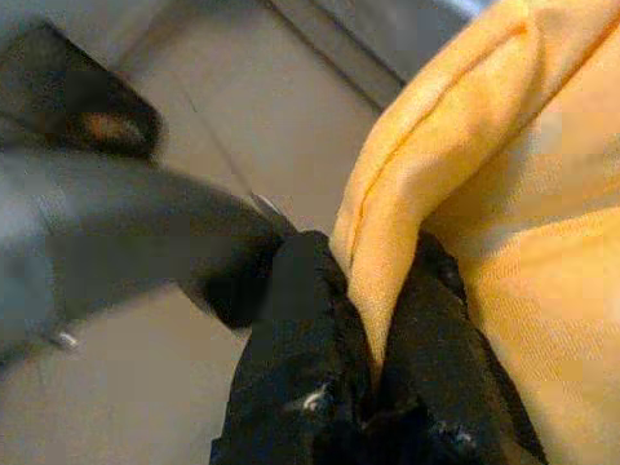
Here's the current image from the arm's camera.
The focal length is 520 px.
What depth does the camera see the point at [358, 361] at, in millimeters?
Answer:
Around 64 millimeters.
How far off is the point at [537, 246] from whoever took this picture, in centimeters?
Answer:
Around 8.4 centimeters.
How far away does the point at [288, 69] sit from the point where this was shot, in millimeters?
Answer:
Around 907 millimeters.
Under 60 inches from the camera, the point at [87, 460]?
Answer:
Yes.
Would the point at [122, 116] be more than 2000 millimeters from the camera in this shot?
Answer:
No.
